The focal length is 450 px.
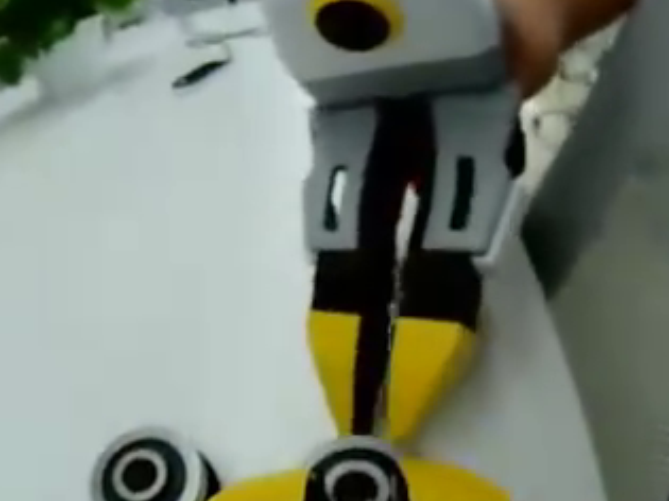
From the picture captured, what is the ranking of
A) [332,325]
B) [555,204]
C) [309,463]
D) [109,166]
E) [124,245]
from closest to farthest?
[309,463] < [332,325] < [555,204] < [124,245] < [109,166]

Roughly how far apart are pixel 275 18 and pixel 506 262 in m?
0.162

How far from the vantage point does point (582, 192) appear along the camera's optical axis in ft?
0.685

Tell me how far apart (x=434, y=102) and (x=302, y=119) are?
26.1 centimetres

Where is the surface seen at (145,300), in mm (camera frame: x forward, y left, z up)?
(220, 99, -26)

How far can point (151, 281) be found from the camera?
0.764 feet

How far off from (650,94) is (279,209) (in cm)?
22.0

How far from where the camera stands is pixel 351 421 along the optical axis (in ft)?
0.466

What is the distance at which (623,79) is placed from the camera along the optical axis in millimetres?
183

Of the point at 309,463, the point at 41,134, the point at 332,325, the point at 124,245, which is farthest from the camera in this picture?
the point at 41,134

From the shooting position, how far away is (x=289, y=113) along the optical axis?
418 millimetres

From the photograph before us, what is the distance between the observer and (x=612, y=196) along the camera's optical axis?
0.189 metres

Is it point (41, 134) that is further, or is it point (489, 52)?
point (41, 134)

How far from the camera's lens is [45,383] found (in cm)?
17.8

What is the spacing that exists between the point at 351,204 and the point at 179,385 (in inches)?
4.04

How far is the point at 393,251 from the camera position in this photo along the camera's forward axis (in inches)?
6.65

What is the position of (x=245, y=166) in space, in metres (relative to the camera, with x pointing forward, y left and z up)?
(0.333, 0.068, 0.063)

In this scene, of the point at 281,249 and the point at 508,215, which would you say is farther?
the point at 281,249

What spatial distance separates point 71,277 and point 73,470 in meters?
0.136

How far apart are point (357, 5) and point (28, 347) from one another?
0.735ft

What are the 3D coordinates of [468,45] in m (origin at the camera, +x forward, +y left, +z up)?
(0.127, -0.042, 0.065)

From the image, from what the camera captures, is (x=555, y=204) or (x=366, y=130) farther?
(x=555, y=204)

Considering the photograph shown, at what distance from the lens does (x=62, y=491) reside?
13.3 centimetres
